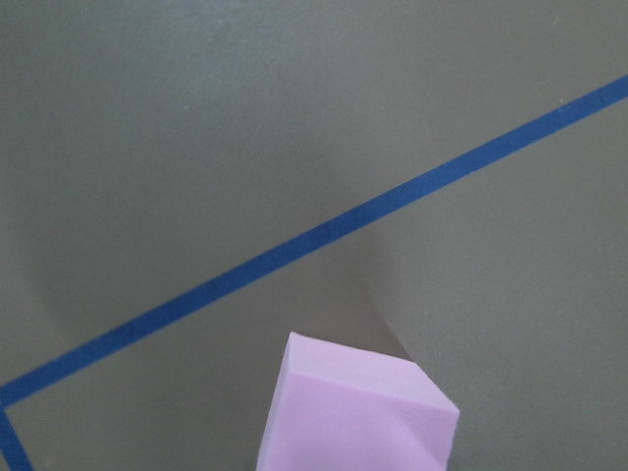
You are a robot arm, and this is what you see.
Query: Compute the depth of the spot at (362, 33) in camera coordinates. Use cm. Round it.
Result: Approx. 22 cm
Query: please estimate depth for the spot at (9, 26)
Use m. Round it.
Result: Approx. 0.21 m
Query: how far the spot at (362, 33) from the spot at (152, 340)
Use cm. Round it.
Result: Approx. 18 cm
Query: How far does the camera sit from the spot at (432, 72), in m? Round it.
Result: Approx. 0.22 m
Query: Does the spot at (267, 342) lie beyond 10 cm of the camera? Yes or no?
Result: Yes
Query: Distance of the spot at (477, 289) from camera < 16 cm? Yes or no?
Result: No
